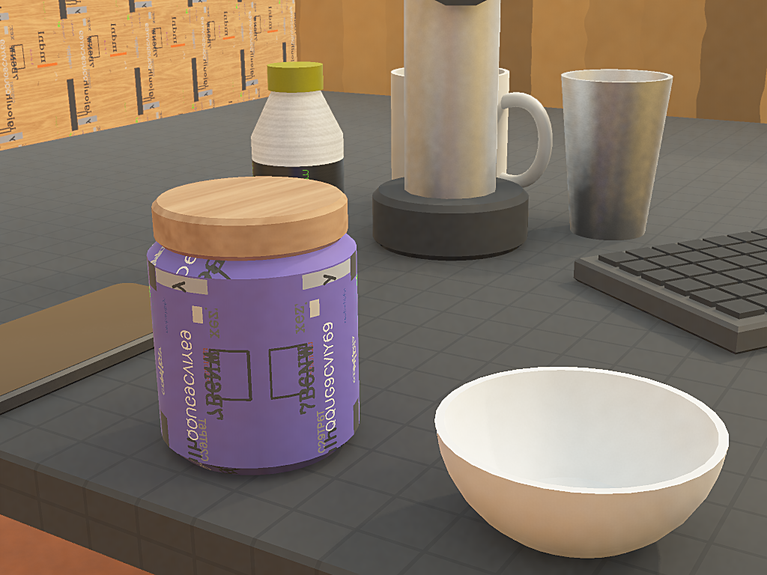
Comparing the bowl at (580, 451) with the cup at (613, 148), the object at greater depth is the cup.
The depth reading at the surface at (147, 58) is 3.972 meters.
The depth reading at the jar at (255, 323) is 0.358 meters.
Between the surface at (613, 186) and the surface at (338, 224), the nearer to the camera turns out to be the surface at (338, 224).
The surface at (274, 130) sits 0.550 meters from the camera.
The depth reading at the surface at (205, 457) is 0.378 meters.
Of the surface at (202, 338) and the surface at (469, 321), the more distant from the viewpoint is the surface at (469, 321).
